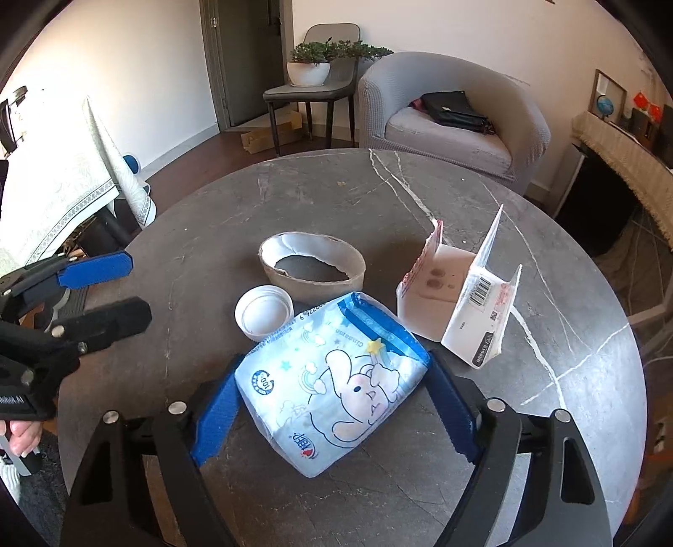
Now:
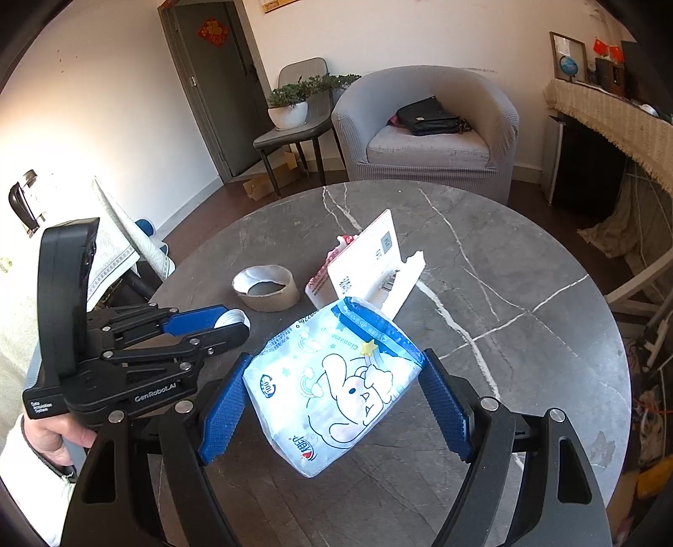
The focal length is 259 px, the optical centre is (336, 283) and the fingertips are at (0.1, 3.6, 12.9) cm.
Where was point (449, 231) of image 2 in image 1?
[523, 242]
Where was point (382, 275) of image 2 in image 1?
[472, 283]
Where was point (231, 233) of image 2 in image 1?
[245, 178]
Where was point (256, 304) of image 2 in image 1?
[298, 291]
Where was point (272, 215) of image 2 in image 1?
[304, 167]
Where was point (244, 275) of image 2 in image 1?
[277, 242]
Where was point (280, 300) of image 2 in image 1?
[336, 292]
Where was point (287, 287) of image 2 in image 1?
[358, 277]
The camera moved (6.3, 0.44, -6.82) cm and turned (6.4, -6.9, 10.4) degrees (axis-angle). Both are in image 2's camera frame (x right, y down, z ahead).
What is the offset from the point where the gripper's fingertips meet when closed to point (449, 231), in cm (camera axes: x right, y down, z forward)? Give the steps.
In image 1: (523, 242)
Lens distortion: too large to triangulate
Estimated depth ≈ 22.7 cm
Right of the camera ≈ 10.8 cm
Down from the camera ≈ -5.0 cm
Offset = (right, down, depth) − fingertips = (10.8, -5.0, 22.7) − (0.1, 3.6, 12.9) = (10.7, -8.6, 9.8) cm
Would closing now pinch that exact spot? no
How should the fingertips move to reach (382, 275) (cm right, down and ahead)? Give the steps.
In image 1: (472, 283)
Lens distortion: too large to triangulate
Estimated depth ≈ 19.5 cm
Right of the camera = (x − centre x) × depth / focal length = (382 − 336) × 19.5 / 259 = 3.5 cm
Down from the camera = (y − centre y) × depth / focal length = (275 − 283) × 19.5 / 259 = -0.6 cm
Offset = (right, down, depth) − fingertips = (3.5, -0.6, 19.5) − (0.1, 3.6, 12.9) = (3.4, -4.2, 6.6) cm
Would closing now pinch that exact spot? no
